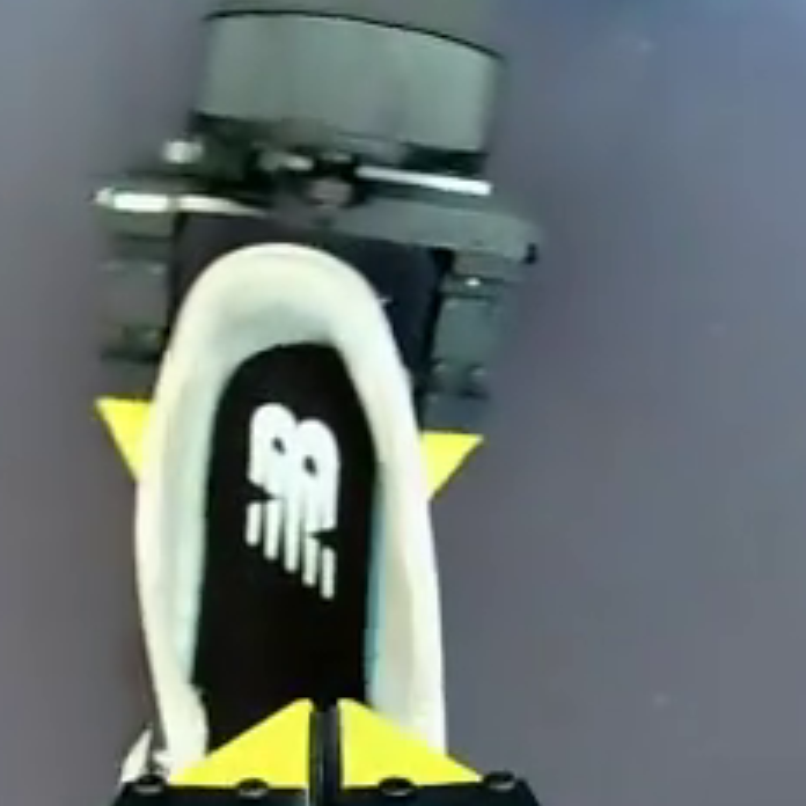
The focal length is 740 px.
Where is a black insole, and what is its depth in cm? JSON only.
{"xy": [293, 456], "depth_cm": 23.8}
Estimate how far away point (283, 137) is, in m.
0.134
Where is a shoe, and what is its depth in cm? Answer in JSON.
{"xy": [286, 554], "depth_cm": 23.2}
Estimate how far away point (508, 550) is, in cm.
27.4
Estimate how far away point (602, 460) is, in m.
0.283
